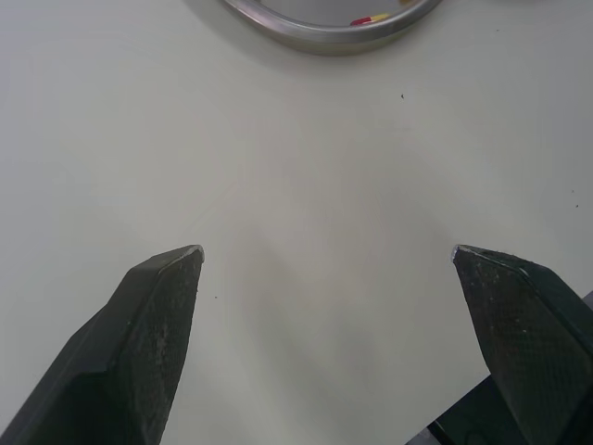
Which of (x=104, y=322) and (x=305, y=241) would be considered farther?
(x=305, y=241)

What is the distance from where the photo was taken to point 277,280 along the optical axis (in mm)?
162

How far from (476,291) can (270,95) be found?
13.1 cm

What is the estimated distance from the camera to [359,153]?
173mm

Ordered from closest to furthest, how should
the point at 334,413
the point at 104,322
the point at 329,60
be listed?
the point at 104,322, the point at 334,413, the point at 329,60

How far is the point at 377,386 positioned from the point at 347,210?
0.252 feet

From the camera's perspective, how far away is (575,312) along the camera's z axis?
0.205 ft

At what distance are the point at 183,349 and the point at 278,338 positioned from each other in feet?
0.252

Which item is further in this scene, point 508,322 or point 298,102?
point 298,102

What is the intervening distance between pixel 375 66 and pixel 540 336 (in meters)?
0.151

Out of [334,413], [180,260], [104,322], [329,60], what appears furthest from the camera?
[329,60]

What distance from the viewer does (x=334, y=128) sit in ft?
0.574

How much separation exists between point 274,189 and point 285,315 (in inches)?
2.25

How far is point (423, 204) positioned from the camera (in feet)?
0.552

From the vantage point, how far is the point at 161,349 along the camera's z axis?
70 millimetres

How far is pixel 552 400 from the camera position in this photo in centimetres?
6.3

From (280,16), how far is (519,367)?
0.171 meters

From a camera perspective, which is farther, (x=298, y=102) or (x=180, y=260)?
(x=298, y=102)

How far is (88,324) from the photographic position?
0.208 ft

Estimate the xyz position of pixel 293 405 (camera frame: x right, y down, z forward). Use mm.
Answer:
(-2, 76, 151)

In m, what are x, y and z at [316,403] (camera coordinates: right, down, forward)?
(0.008, 0.076, 0.152)

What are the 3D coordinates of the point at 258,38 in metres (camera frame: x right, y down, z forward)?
(-0.020, -0.093, 0.182)

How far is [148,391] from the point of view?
6.4 centimetres
